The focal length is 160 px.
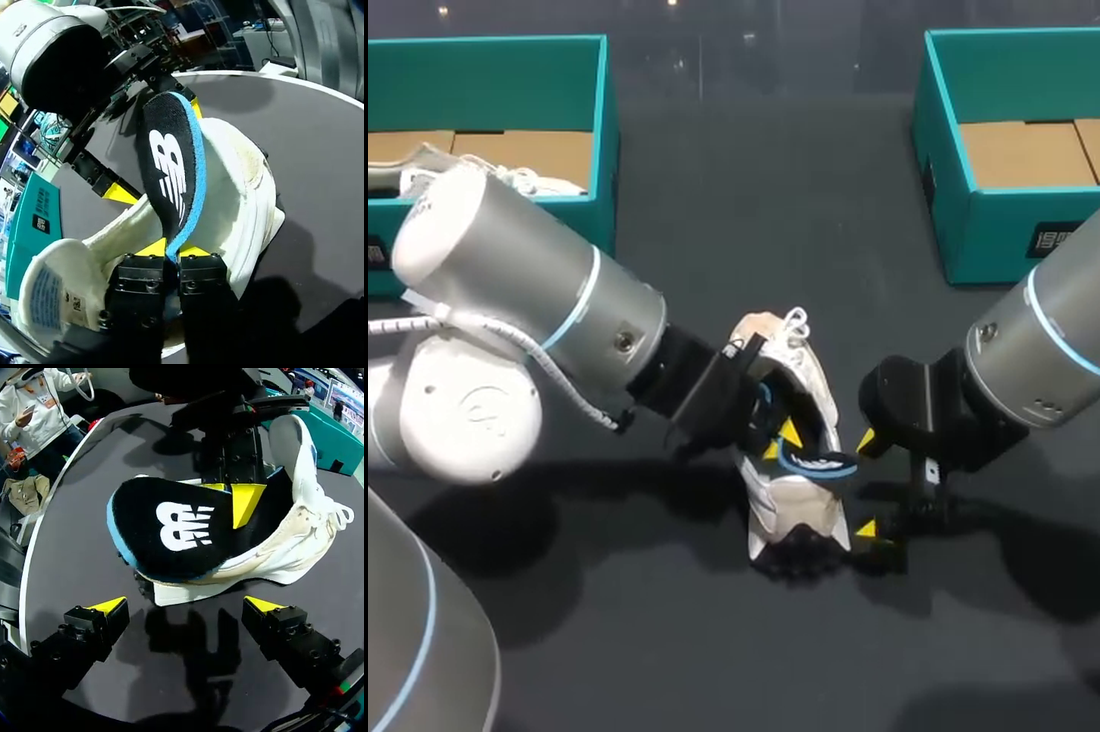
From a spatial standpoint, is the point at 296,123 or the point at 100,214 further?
the point at 100,214

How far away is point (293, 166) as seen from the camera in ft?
0.53

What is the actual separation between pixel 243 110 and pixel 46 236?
51.4 centimetres

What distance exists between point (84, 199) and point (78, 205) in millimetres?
30

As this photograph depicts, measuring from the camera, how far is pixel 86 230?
0.29 m

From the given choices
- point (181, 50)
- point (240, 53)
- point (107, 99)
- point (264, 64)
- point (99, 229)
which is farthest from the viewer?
point (181, 50)

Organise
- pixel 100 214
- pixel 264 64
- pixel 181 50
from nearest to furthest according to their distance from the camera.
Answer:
pixel 100 214
pixel 264 64
pixel 181 50

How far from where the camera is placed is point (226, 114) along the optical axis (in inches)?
10.21

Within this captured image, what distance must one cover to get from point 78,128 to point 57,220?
40.0cm

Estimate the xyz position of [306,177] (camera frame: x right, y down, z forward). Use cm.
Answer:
(14.5, -0.5, 14.5)

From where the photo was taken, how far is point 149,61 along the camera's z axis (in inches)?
4.37

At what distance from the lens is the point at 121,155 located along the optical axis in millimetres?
357

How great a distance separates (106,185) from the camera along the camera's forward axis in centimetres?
13.5

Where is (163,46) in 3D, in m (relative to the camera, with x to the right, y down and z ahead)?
(-0.305, -2.318, 2.011)

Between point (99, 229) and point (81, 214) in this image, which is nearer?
point (99, 229)

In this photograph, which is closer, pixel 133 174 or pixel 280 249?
pixel 280 249

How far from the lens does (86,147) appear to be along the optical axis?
546 millimetres

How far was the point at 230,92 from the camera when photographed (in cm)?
28.7

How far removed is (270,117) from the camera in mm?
210

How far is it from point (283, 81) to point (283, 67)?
25.32 inches

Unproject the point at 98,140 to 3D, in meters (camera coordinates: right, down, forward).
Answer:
(-0.299, -0.148, 0.506)

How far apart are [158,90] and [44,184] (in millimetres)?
562

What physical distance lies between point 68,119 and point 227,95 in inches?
11.43
